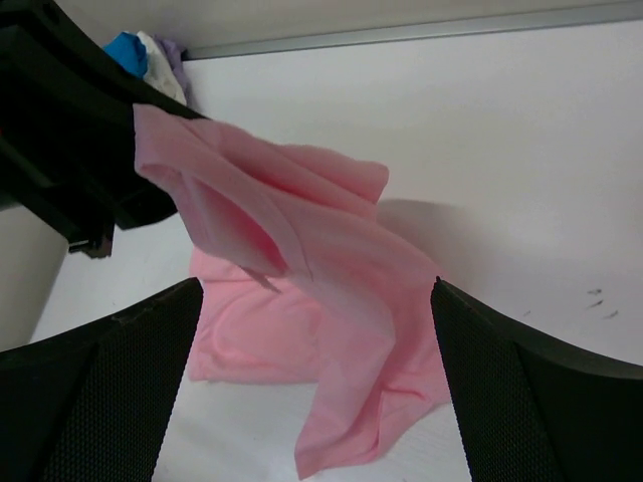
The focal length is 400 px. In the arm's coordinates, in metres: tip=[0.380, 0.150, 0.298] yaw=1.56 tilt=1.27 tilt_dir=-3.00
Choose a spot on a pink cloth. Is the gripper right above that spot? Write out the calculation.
Pink cloth: pixel (262, 193)
Going straight down, the gripper lands at: (453, 349)
Offset right in the image: about -0.040 m
Offset up in the image: about 0.056 m
Image right, in the arm's axes = (cos(yaw), sin(yaw)) = (cos(1.56), sin(1.56)) = (0.011, 1.000)
Image up, in the arm's axes = (-sin(yaw), cos(yaw)) = (-1.000, 0.011)
Move = offset right * image right + offset up * image up = -0.040 * (0.011, 1.000) + 0.056 * (-1.000, 0.011) = (-0.056, -0.039) m
Target = tip + move = (0.380, 0.150) + (-0.056, -0.039) = (0.324, 0.111) m
Distance to move = sqrt((-0.056)^2 + (-0.039)^2) = 0.068 m
Lined up (within 0.02 m)? 0.068 >= 0.02, so no
